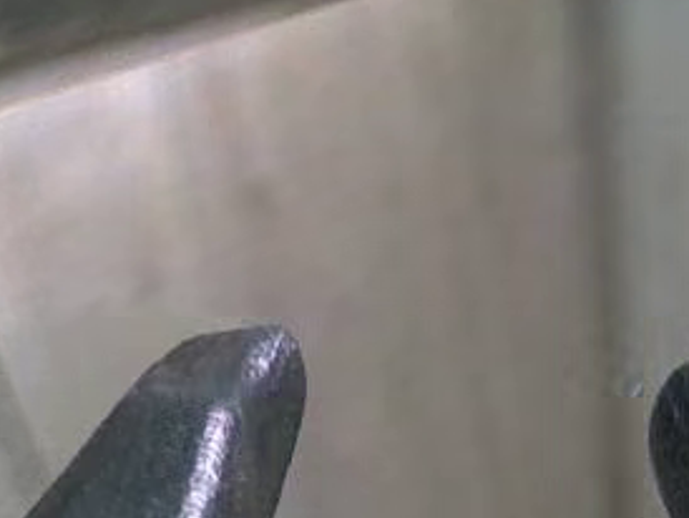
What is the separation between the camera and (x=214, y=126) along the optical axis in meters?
0.63

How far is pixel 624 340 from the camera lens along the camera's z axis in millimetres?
910

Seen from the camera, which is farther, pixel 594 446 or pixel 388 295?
pixel 594 446

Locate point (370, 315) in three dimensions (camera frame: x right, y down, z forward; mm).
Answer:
(20, 41, 748)

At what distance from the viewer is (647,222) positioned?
2.707 feet

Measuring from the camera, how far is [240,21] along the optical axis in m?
0.61

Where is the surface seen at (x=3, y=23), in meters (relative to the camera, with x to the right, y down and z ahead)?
(-0.177, -0.123, 0.548)

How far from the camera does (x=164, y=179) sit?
2.045ft

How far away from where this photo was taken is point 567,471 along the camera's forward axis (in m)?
0.94

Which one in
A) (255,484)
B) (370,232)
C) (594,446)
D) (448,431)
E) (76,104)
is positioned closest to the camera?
(255,484)

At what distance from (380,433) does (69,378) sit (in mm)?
261

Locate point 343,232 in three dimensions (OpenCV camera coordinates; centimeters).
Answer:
(0.0, -1.8, 70.4)

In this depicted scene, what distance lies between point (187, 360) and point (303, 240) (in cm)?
59.8

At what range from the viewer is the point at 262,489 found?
8.5cm

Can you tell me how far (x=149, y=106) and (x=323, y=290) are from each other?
18.5 centimetres

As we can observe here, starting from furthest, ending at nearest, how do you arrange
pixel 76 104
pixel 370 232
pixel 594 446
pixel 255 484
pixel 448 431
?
pixel 594 446 > pixel 448 431 > pixel 370 232 > pixel 76 104 > pixel 255 484

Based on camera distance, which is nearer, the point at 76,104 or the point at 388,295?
the point at 76,104

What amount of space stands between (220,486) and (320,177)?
0.61 meters

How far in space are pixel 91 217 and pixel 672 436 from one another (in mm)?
541

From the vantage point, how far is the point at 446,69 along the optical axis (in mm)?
699

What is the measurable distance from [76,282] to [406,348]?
0.27m

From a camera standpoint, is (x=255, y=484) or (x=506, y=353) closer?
(x=255, y=484)

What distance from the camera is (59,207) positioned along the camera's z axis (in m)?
0.60
